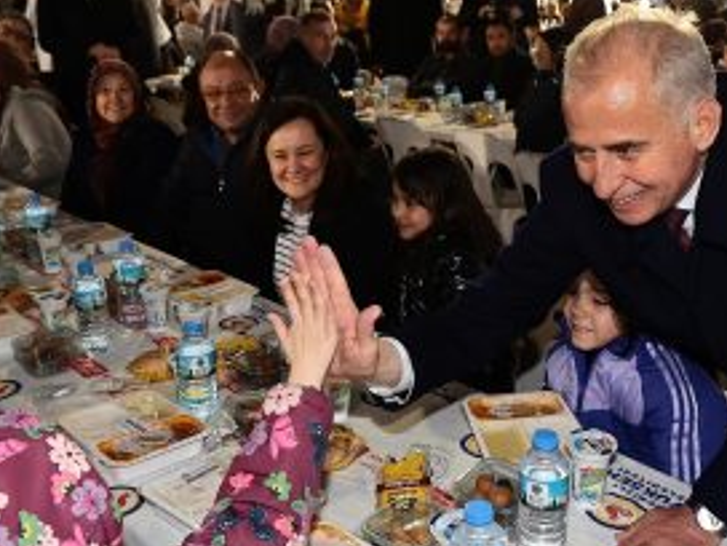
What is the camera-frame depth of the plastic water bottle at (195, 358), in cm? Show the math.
Opposite edges: (197, 309), (202, 421)
True size across the view ≈ 32.6 cm
Size in the image = √((202 − 197)² + (421 − 309)²) = 112 px
Focal length ≈ 840 px
Depth = focal length × true size ÷ size in the image = 840 × 32.6 ÷ 112 = 244.5 cm
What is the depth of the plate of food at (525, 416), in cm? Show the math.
Opposite edges: (469, 426), (579, 426)
True size across the view ≈ 31.3 cm
Size in the image = 579 − 469 = 110 px
Depth = focal length × true size ÷ size in the image = 840 × 31.3 ÷ 110 = 239.0 cm
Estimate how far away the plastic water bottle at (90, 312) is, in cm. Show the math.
Opposite edges: (87, 256), (91, 356)
True size across the view ≈ 35.9 cm
Size in the image = √((91 − 87)² + (356 − 256)²) = 100 px
Depth = focal length × true size ÷ size in the image = 840 × 35.9 ÷ 100 = 301.6 cm
